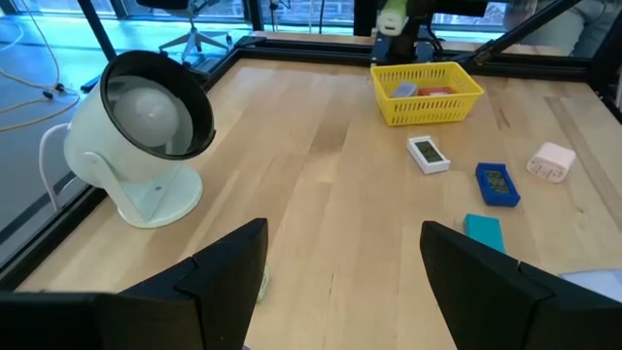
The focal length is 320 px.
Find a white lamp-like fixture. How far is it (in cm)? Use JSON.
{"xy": [141, 127], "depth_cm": 29.5}
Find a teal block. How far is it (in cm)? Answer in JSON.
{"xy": [482, 227], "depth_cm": 33.9}
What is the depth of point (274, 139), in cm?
49.4
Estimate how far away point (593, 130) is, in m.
0.48
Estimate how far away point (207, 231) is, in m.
0.37
